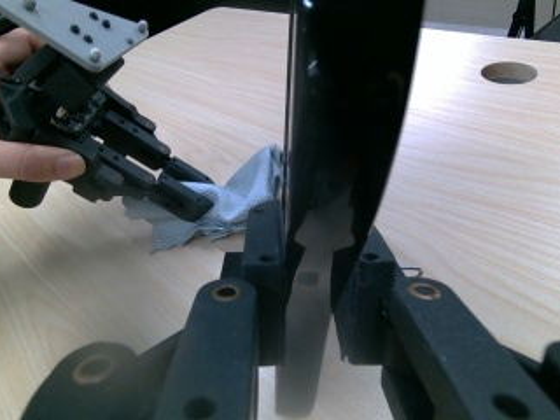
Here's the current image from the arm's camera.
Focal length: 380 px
<question>the depth at the grey cloth at column 228, row 205?</question>
<answer>approx. 26.4 cm</answer>
<question>What is the direct line distance between the glossy black lacquered tray at column 347, row 114 and the grey cloth at column 228, row 205?</question>
<answer>approx. 21.6 cm</answer>
<question>Does the gap between the lens and the glossy black lacquered tray at column 347, row 114 exceed 8.8 cm? Reply YES or NO.</question>
<answer>NO</answer>
